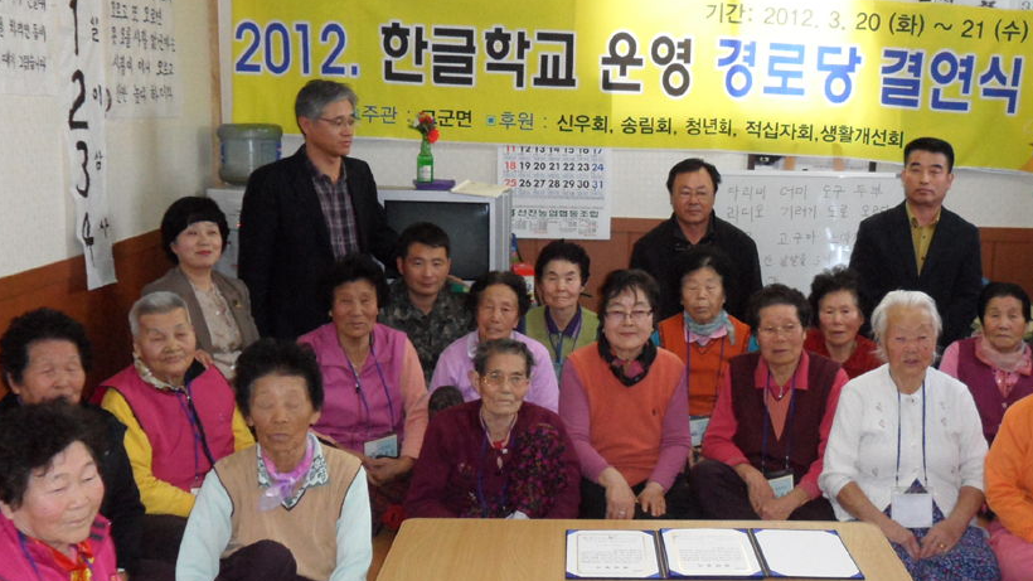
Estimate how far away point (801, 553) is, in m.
2.725
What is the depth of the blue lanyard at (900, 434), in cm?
351.0
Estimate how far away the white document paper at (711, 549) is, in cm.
271.3
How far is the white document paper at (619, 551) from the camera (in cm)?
270.5
